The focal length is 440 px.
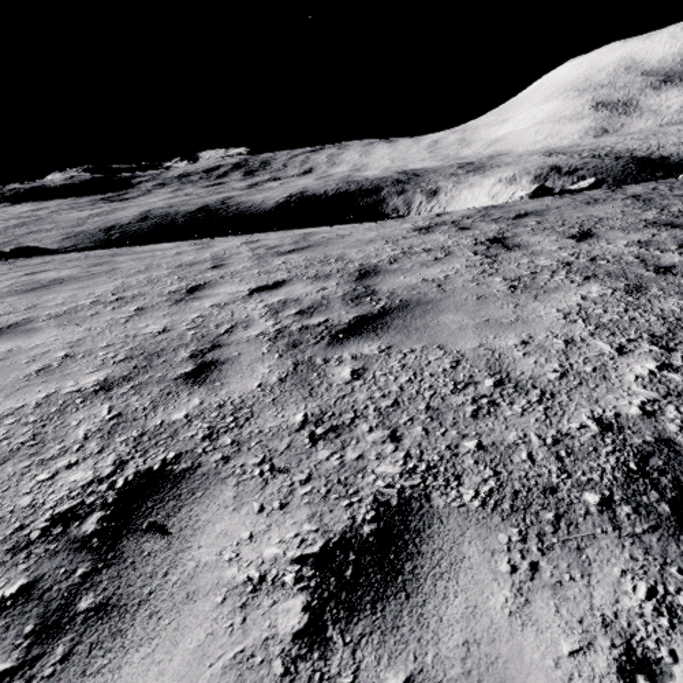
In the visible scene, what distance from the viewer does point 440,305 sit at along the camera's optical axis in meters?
3.88

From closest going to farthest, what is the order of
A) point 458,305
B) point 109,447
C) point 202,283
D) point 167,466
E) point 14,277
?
point 167,466 → point 109,447 → point 458,305 → point 202,283 → point 14,277

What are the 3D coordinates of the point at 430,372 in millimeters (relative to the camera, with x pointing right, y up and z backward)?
(542, -199, -2700)

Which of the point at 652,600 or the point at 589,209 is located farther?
the point at 589,209

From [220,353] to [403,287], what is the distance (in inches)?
81.5

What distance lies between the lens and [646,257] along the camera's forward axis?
4.64 meters

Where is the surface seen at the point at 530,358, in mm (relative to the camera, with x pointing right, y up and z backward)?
(1158, -117, -2747)

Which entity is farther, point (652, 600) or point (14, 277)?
point (14, 277)

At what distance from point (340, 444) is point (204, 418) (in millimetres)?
856

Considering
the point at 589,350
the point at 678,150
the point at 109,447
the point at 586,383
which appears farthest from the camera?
the point at 678,150

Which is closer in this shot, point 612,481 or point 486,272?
point 612,481

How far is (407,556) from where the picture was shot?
143 cm

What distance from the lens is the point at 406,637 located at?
1177 mm

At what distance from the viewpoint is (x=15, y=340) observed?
4.23m

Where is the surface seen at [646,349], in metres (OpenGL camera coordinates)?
(1.83, -0.06, -2.72)

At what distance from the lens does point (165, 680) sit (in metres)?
1.11

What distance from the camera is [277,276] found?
5.67 metres

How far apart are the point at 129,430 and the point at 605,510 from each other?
2290mm

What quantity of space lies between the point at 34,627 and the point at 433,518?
1.38 m

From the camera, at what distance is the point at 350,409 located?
7.79 ft

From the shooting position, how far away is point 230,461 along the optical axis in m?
2.03

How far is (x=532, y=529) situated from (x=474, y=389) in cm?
102

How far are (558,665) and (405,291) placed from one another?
11.7 feet
